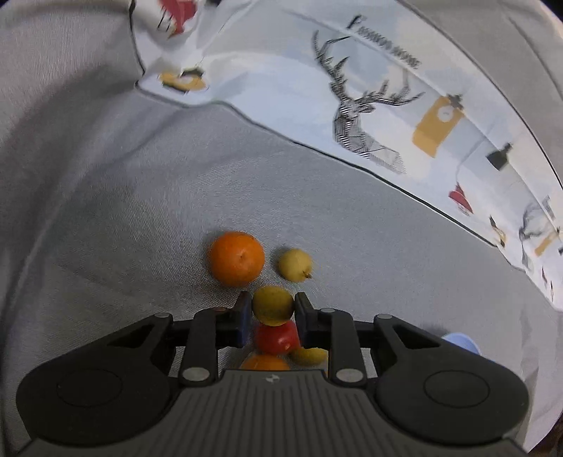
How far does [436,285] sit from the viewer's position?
0.28 metres

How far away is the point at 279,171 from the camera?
0.26 meters

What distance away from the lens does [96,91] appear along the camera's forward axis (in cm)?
15.3

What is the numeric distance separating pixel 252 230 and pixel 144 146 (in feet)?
0.41

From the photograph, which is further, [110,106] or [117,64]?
[110,106]

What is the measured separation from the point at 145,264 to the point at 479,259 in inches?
18.64

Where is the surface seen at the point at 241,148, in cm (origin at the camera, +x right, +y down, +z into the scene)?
(-3.2, -8.4, 24.4)

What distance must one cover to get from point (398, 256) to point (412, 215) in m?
0.07

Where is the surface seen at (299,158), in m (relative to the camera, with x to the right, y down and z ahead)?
(0.027, -0.083, 0.274)

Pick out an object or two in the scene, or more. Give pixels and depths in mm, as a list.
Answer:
- orange (238, 259): 176 mm
- printed cloth (369, 88): 340 mm

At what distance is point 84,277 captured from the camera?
0.15 m

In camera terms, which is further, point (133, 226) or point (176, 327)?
point (133, 226)

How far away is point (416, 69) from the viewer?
0.971ft

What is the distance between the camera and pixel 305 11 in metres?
0.25

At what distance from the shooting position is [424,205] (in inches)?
13.03

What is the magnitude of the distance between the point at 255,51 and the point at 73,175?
28.8cm

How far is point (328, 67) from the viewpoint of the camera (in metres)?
0.32

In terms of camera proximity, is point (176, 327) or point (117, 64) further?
point (117, 64)
